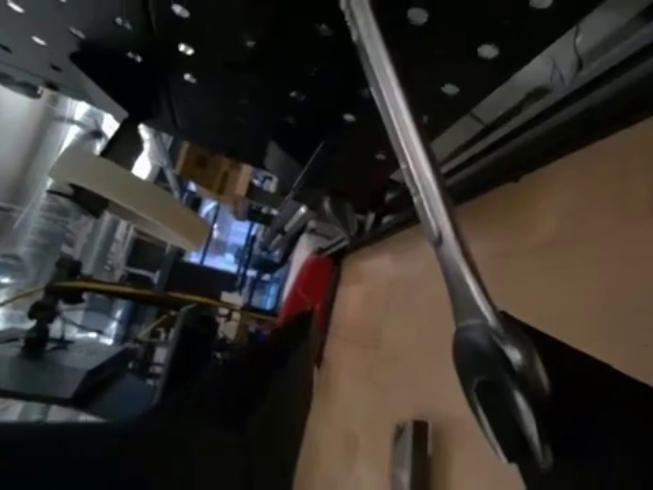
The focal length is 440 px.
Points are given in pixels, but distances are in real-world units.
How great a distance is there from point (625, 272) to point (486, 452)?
0.333 ft

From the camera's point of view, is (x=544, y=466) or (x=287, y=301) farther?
(x=287, y=301)

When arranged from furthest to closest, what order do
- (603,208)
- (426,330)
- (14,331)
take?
(14,331) > (426,330) > (603,208)

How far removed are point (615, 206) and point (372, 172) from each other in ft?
0.599

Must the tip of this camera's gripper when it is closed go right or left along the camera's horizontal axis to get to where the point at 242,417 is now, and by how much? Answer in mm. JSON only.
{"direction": "left", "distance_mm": 30}

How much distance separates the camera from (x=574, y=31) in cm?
14.9

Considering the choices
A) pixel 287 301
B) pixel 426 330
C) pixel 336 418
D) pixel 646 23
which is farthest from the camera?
pixel 287 301

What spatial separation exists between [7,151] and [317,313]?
14.390 feet

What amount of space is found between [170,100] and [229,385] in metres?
0.277

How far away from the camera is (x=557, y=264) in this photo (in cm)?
18.1

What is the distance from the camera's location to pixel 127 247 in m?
4.845

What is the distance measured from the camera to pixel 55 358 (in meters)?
1.095

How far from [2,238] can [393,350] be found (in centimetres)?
457.0

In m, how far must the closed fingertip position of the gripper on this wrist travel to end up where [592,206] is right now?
0.113

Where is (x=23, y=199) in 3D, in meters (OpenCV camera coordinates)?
(-2.643, -0.398, 4.048)

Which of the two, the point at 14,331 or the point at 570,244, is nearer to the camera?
the point at 570,244

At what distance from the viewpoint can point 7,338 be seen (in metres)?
1.154

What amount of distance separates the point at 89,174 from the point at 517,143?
23.1 centimetres

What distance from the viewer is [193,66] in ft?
0.827

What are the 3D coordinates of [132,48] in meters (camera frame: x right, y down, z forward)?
(-0.108, -0.110, 0.254)

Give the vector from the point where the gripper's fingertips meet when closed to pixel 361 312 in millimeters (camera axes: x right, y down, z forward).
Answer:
(16, 49, 336)

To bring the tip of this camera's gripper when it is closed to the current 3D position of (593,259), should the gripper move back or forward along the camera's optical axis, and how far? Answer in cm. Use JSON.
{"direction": "forward", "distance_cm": 5.3}

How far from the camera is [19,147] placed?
4.019 metres

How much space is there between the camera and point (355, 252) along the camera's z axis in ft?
1.736

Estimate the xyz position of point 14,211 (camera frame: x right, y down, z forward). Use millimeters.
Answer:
(-2695, -287, 4008)

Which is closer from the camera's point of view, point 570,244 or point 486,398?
point 486,398

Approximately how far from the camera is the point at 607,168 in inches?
6.58
